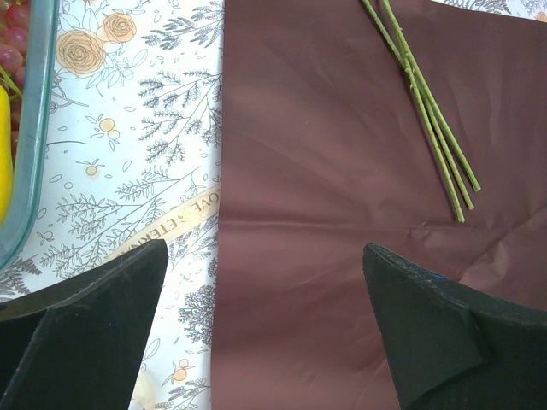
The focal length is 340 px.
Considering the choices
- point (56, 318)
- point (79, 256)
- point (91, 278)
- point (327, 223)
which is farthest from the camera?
point (327, 223)

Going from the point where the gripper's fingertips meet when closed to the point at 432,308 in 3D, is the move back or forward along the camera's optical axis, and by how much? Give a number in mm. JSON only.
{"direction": "back", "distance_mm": 62}

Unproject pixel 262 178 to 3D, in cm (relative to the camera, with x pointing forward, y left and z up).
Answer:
(32.8, 0.4, 2.9)

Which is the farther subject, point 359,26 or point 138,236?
point 359,26

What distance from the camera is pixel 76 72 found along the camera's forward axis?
28.6 cm

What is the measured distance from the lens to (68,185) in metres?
0.285

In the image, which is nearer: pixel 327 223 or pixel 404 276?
pixel 404 276

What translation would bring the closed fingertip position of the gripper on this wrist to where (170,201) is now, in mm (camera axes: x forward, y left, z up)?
(158, 87, 24)

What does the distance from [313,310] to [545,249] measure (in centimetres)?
33.5

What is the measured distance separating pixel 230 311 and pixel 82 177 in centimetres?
17.9

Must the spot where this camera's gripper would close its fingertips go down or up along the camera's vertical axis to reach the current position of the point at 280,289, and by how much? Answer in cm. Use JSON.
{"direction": "down", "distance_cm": 6.2}

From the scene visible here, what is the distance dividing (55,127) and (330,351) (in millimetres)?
335

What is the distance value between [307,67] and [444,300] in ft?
1.015

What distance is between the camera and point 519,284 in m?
0.421

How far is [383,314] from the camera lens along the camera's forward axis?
0.124 m

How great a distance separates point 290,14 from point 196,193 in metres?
0.205

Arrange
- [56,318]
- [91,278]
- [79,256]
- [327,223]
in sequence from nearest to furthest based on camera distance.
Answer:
1. [56,318]
2. [91,278]
3. [79,256]
4. [327,223]

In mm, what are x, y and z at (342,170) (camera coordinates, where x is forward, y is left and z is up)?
(353, -79, 40)

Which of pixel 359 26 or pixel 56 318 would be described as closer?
pixel 56 318

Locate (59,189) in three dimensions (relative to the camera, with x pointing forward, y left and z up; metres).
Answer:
(0.283, 0.177, 0.016)

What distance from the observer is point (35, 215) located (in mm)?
211

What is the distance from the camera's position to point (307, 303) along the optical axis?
1.118 feet

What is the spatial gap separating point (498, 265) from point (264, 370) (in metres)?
0.315

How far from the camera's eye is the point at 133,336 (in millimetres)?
114

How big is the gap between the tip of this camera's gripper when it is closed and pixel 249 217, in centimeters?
17.5

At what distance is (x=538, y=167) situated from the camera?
431mm

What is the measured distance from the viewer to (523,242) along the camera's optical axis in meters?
0.424
